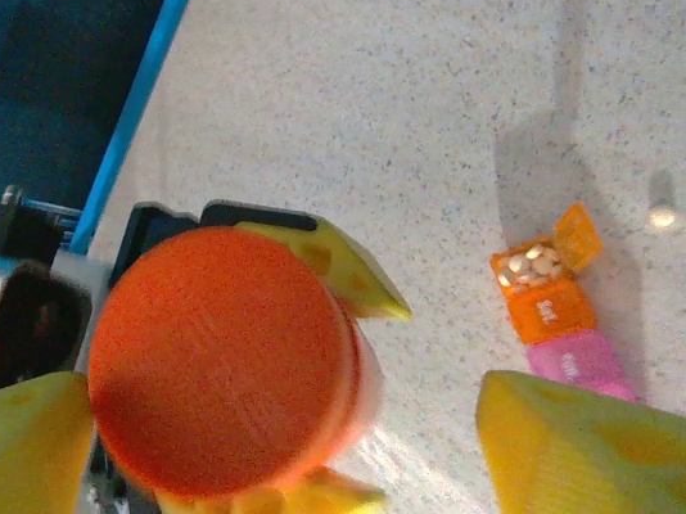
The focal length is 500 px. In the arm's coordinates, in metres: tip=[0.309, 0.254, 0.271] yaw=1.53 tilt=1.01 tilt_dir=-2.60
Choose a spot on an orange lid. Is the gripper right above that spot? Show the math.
Orange lid: pixel (225, 354)
Spot straight below the gripper: (284, 397)
Error right in the picture ≈ -0.001 m
Error up in the picture ≈ 0.008 m
Picture right, in the arm's axes = (cos(yaw), sin(yaw)) = (cos(1.53), sin(1.53)) = (0.041, 0.999)
Picture up, in the arm's axes = (-sin(yaw), cos(yaw)) = (-0.999, 0.041)
Move = error right * picture right + error up * picture up = -0.001 * (0.041, 0.999) + 0.008 * (-0.999, 0.041) = (-0.008, -0.001) m
Target = tip + move = (0.309, 0.254) + (-0.008, -0.001) = (0.301, 0.253) m
Distance to move = sqrt((-0.008)^2 + (-0.001)^2) = 0.008 m
Lined up (within 0.02 m)? 0.008 < 0.02, so yes
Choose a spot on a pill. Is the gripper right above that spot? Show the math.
Pill: pixel (541, 264)
Spot straight below the gripper: (284, 397)
Error right in the picture ≈ -0.011 m (as if seen from straight overhead; perspective puts the point's pixel right of the landing spot)
Error up in the picture ≈ 0.068 m
Picture right, in the arm's axes = (cos(yaw), sin(yaw)) = (cos(1.53), sin(1.53)) = (0.041, 0.999)
Picture up, in the arm's axes = (-sin(yaw), cos(yaw)) = (-0.999, 0.041)
Move = error right * picture right + error up * picture up = -0.011 * (0.041, 0.999) + 0.068 * (-0.999, 0.041) = (-0.068, -0.008) m
Target = tip + move = (0.309, 0.254) + (-0.068, -0.008) = (0.241, 0.246) m
Distance to move = sqrt((-0.068)^2 + (-0.008)^2) = 0.068 m
Lined up (within 0.02 m)? 0.068 >= 0.02, so no
